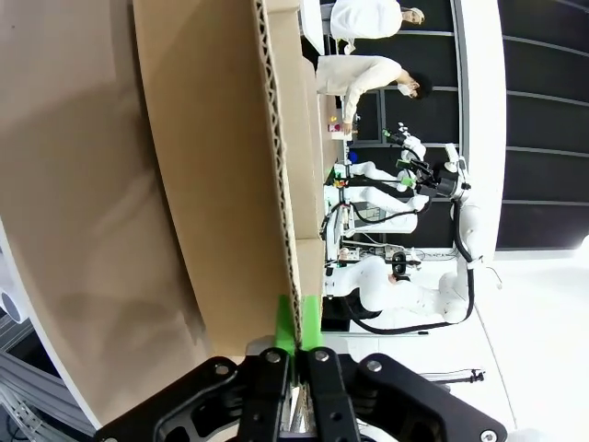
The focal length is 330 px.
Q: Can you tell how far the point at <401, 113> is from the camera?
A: ~15.2 ft
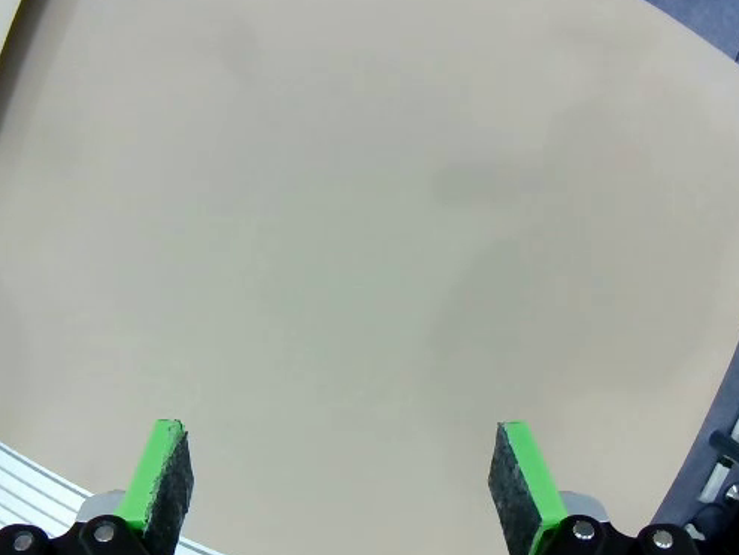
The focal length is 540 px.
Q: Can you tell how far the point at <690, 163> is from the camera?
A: ~1.3 ft
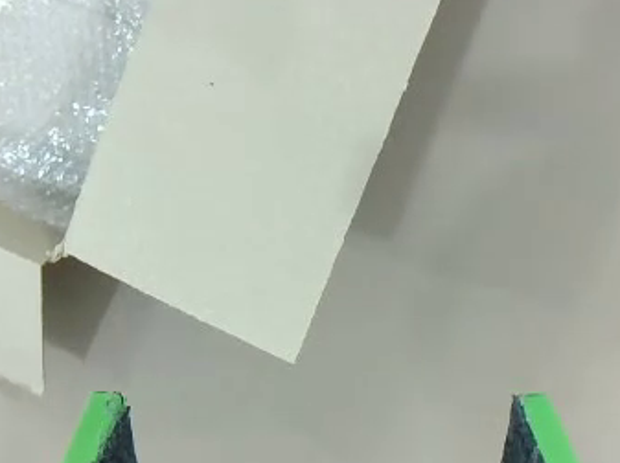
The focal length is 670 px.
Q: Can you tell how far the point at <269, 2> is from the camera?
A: ~1.0 ft
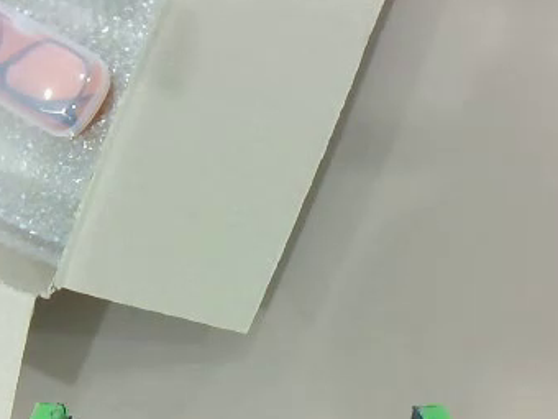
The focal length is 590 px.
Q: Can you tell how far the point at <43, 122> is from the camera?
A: ~1.3 ft
